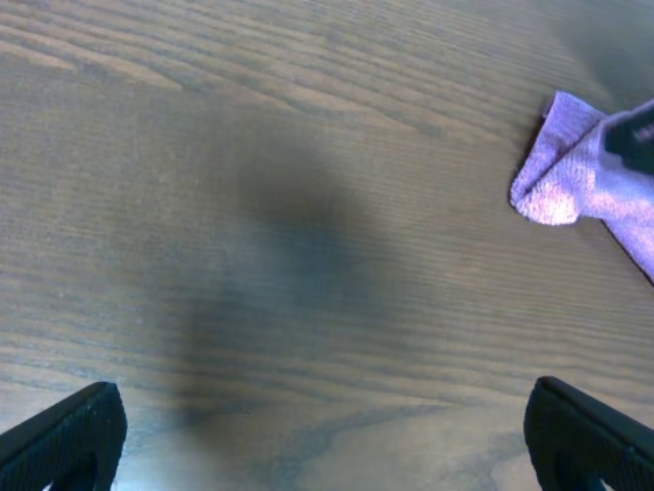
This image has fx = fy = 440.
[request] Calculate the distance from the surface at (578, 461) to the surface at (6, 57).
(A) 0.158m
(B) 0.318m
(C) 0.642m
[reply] B
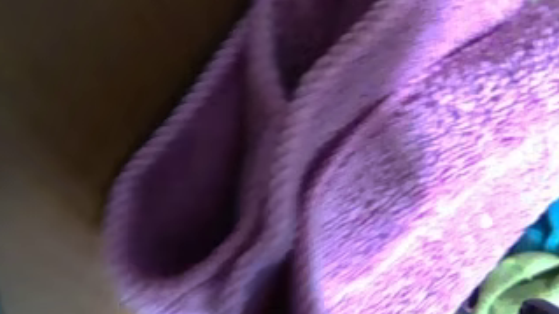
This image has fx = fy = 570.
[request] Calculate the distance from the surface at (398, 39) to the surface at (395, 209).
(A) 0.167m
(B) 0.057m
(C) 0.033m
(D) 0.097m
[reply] C
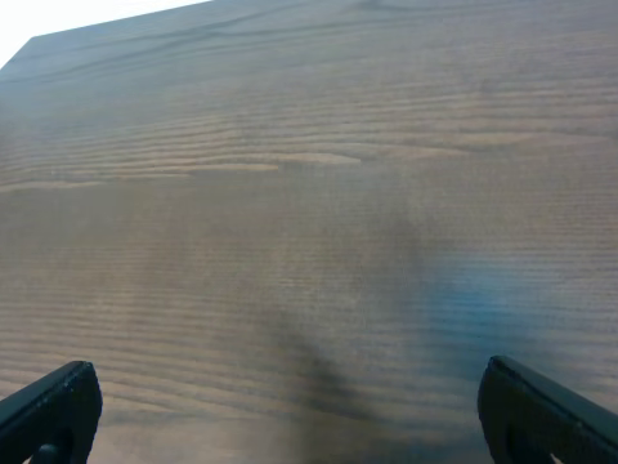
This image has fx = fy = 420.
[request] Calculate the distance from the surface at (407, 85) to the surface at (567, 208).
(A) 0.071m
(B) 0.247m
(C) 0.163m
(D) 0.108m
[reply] C
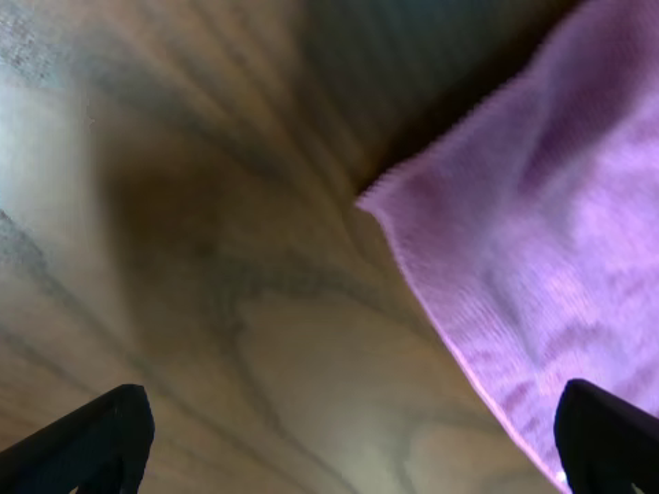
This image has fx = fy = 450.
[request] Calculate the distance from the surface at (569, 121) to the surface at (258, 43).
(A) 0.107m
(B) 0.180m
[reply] A
